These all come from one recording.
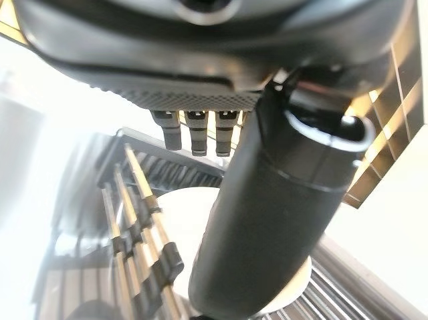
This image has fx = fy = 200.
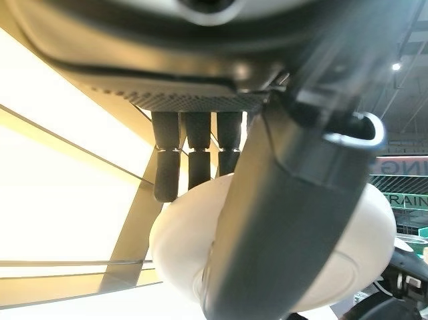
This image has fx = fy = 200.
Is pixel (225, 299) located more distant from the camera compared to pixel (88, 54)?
Yes.
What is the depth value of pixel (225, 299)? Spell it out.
Seventy-eight millimetres.
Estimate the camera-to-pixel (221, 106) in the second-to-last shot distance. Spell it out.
Seventy-two millimetres.
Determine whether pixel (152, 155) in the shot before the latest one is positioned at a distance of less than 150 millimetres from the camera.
No.
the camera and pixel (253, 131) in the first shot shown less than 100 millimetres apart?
Yes.
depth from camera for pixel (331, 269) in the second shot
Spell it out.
One hundred three millimetres.
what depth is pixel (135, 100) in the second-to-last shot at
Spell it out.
Sixty-six millimetres.
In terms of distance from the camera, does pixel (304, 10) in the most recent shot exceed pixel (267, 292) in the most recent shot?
No.
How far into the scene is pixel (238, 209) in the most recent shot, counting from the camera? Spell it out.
Sixty-nine millimetres.
